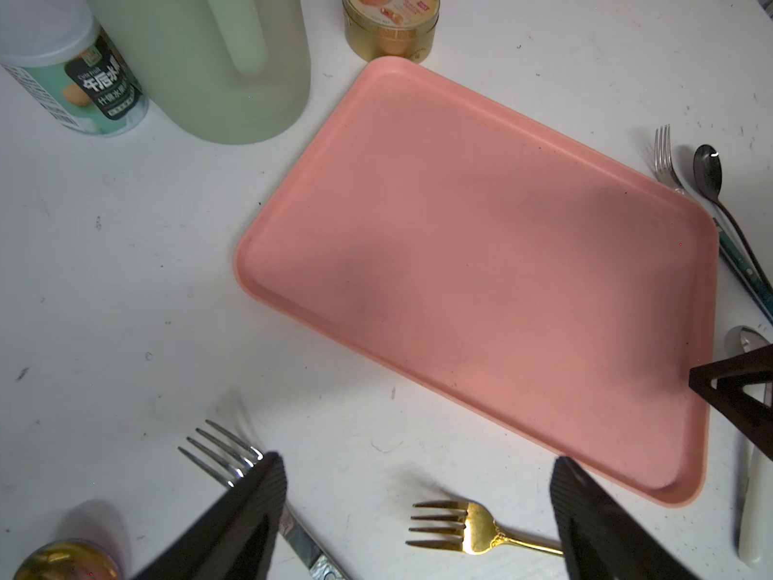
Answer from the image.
How distant is the gold fork at pixel (473, 526) from the gripper fingertips? Use m.
Answer:
Around 0.159 m, I'd say.
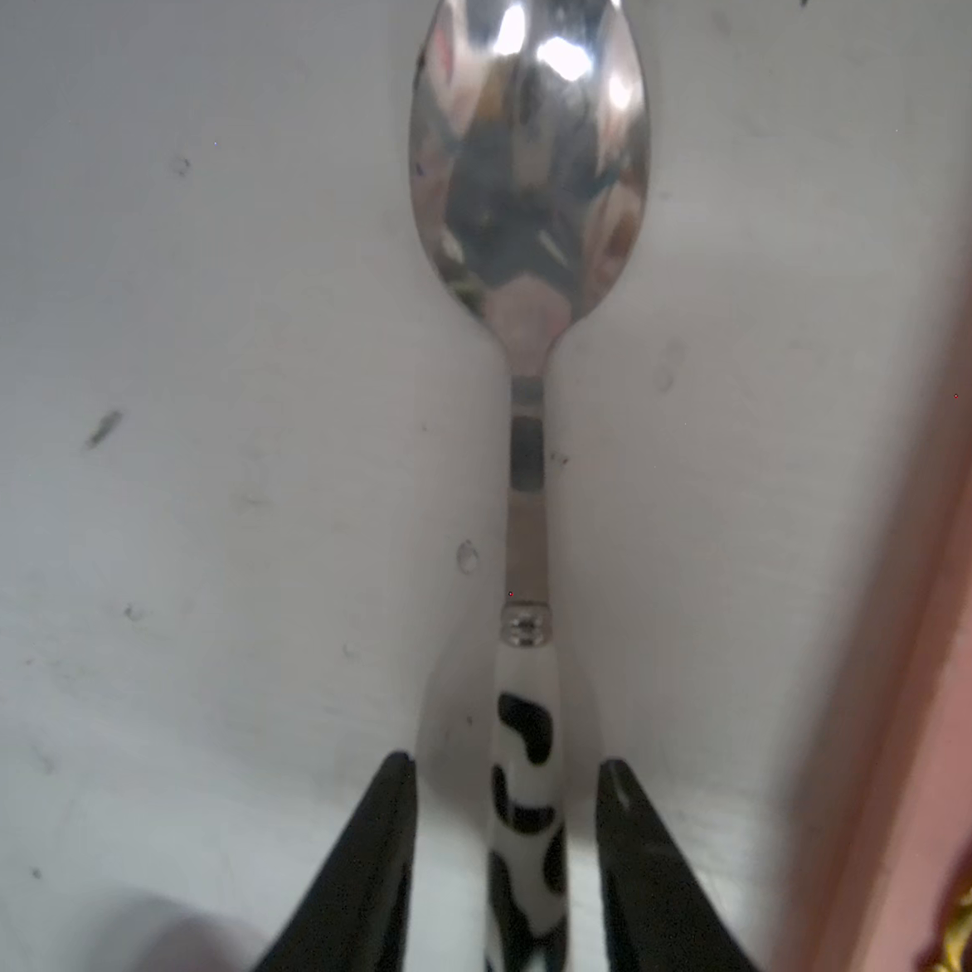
How distant is the spoon at pixel (528, 116) from the gripper fingertips? Use m.
Answer:
Around 0.101 m, I'd say.
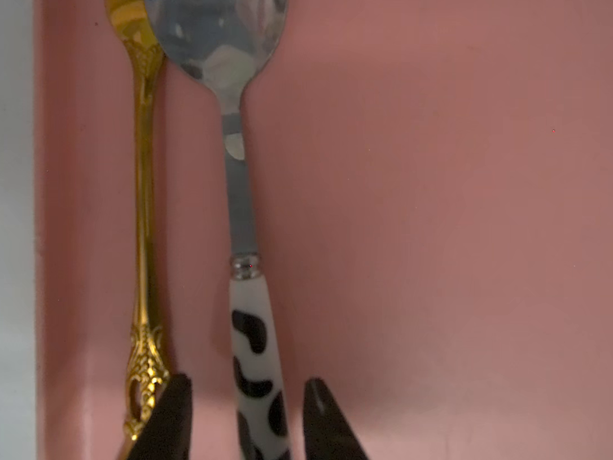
How distant is the gold fork at pixel (149, 371) from the gripper fingertips? Use m.
Answer:
Around 0.034 m, I'd say.
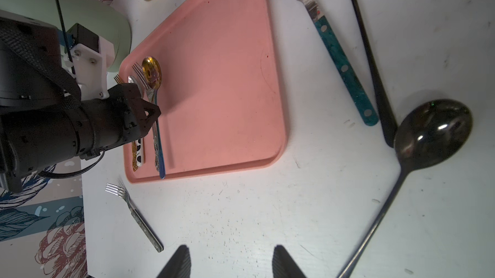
How distant is the pink tray at pixel (223, 130) from the gripper fingertips? Use m.
Answer:
Around 0.198 m, I'd say.
